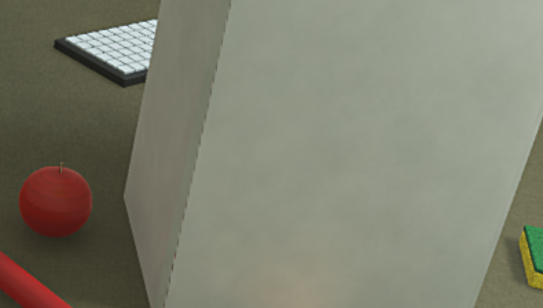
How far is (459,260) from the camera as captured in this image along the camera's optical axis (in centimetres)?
102.0

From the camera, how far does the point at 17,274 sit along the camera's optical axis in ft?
3.07

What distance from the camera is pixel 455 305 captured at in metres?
1.04

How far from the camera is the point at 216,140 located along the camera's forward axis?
2.954 feet

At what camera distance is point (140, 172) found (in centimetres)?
106.9

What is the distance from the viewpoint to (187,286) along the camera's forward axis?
3.159 ft

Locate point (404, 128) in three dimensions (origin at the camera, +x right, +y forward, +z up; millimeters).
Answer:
(109, 938, 21)

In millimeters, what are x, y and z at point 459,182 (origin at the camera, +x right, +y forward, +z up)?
(160, 978, -24)

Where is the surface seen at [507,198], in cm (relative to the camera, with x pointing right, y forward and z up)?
(20.5, 100.3, -3.9)

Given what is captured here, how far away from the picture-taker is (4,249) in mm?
1008

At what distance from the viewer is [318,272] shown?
98.9 cm

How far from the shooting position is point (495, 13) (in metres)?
0.91
